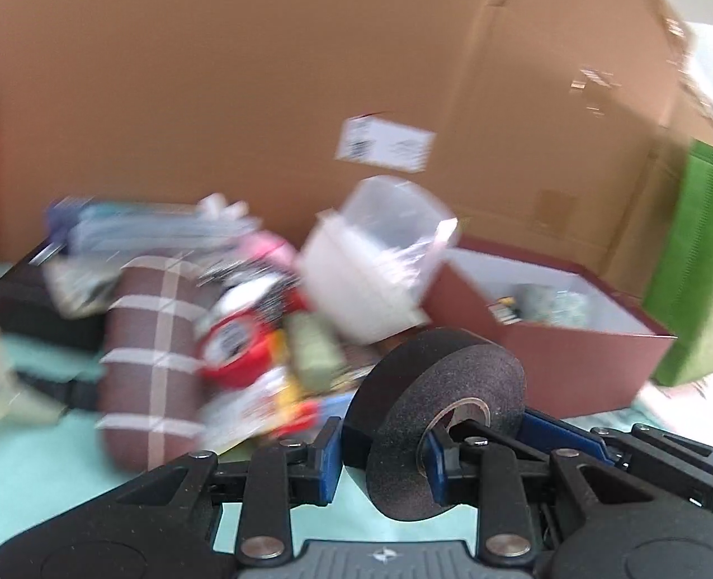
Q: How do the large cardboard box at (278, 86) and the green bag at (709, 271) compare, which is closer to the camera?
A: Pretty sure it's the large cardboard box.
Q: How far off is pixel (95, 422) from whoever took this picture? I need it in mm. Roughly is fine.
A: Pixel (95, 422) sits about 213 mm away.
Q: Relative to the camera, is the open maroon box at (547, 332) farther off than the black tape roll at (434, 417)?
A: Yes
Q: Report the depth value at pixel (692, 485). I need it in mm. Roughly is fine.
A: 103 mm.
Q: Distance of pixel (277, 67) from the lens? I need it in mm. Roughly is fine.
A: It's about 308 mm away.
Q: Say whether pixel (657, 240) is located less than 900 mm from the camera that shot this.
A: Yes
